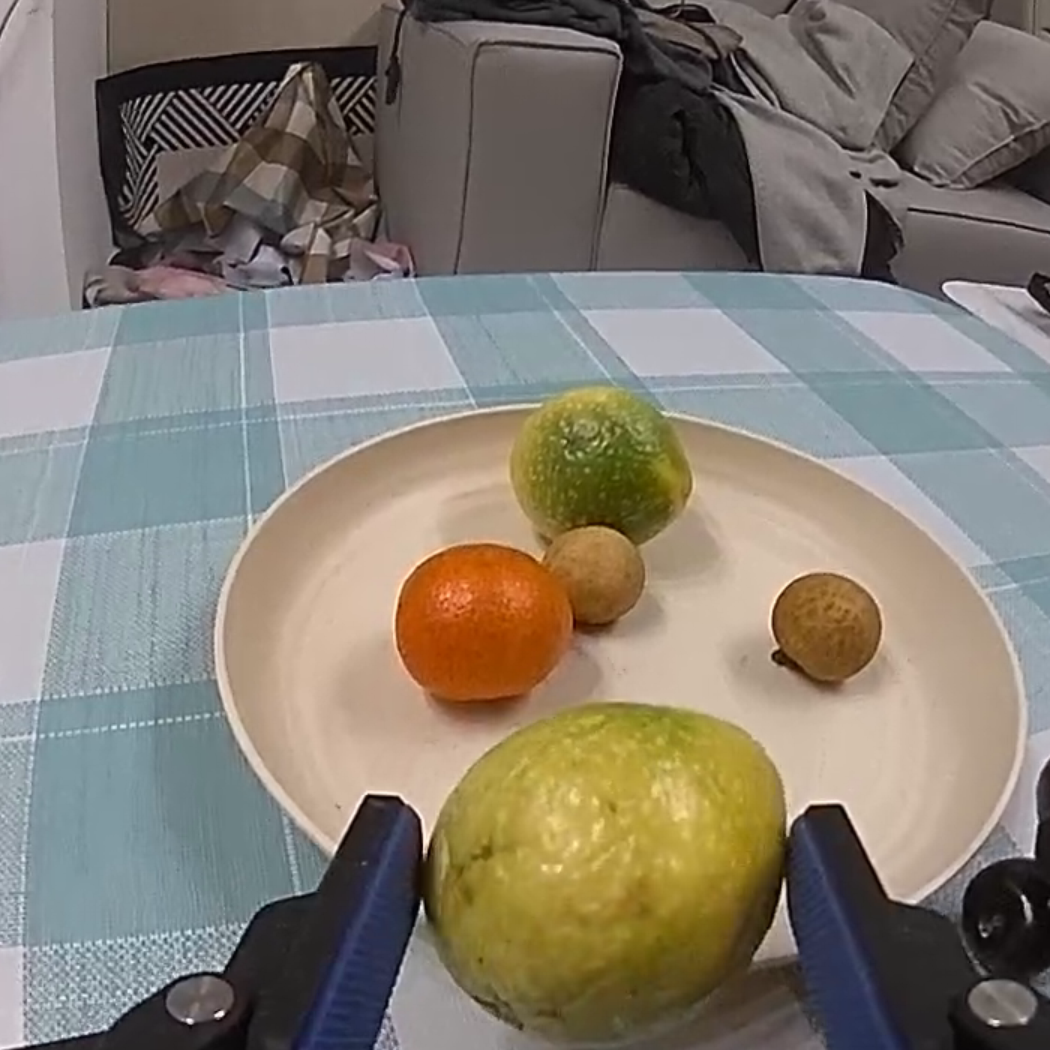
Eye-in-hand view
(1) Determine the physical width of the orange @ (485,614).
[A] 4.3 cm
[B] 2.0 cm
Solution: A
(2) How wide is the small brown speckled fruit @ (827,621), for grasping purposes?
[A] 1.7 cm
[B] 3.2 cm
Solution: B
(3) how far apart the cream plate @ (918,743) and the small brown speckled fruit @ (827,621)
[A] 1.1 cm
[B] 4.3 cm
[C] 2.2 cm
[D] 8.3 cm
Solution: B
